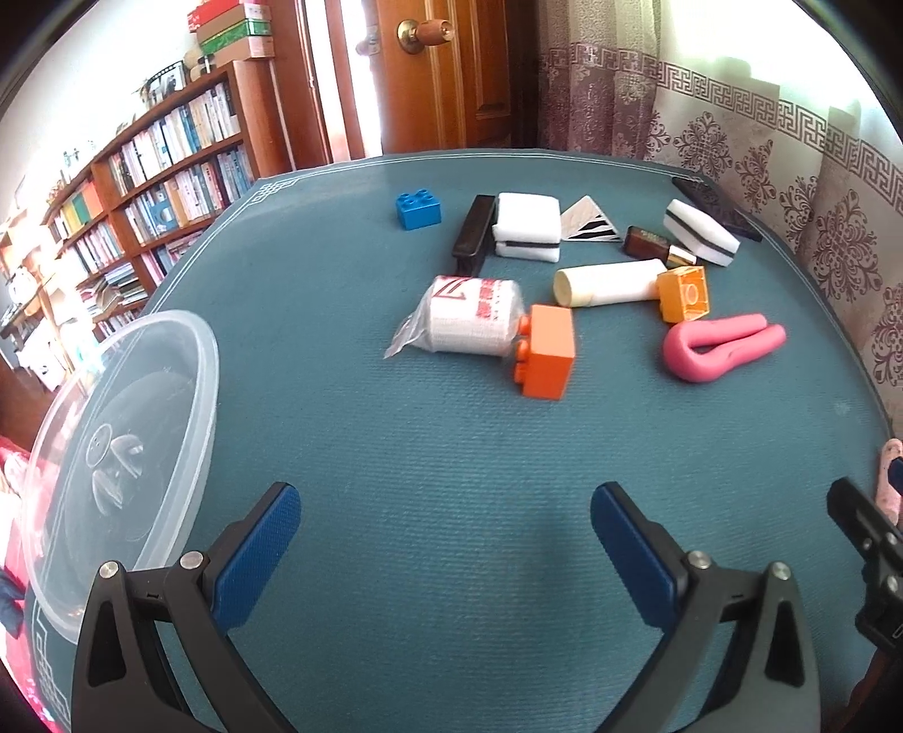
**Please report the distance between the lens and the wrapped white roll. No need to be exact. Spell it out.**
fifteen centimetres

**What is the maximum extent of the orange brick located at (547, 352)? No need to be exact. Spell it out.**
four centimetres

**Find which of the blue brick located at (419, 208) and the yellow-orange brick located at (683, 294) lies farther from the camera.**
the blue brick

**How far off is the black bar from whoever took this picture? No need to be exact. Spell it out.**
twenty-one centimetres

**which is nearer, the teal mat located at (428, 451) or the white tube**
the teal mat

